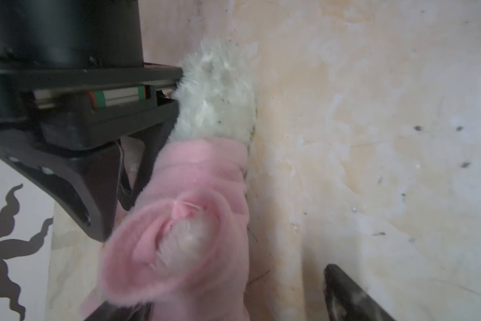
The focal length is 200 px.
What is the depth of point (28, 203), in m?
0.41
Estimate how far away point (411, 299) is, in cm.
10.3
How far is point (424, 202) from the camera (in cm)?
10.4
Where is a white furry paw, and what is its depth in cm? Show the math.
Location: (214, 93)
Edge pixels: (212, 137), (217, 41)
Size in pixels = √((217 − 212)² + (137 − 41)²) = 96 px
Physical size ≈ 5.9 cm
Distance from the camera = focal length × physical size / size in pixels = 200 × 5.9 / 96 = 12.3 cm
